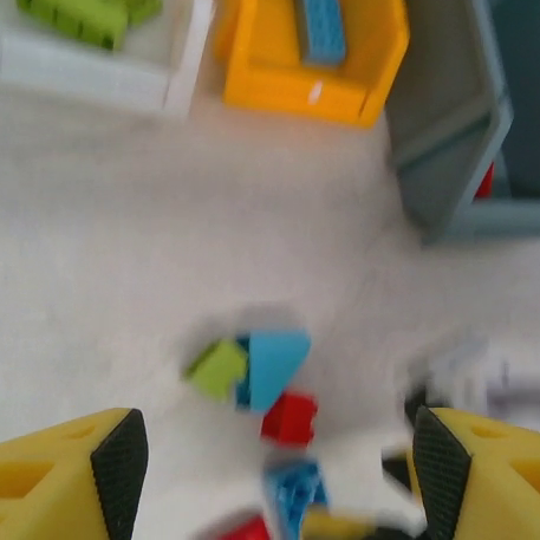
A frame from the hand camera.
Will the fingertips stop short of the blue studded plastic brick at pixel (316, 1) if the gripper is pushed forward 52 centimetres? Yes or no?
Answer:
No
Which lateral direction decreases the gripper's distance from the lime green brick at pixel (216, 371)?
Answer:
left
Relative to the photo, should the blue studded plastic brick at pixel (316, 1) be pushed down or up so it arrives at the lime green brick at pixel (216, 371)?
Answer:
down
left or right: gripper position relative to the blue studded plastic brick at pixel (316, 1) in the image?
Answer:
left
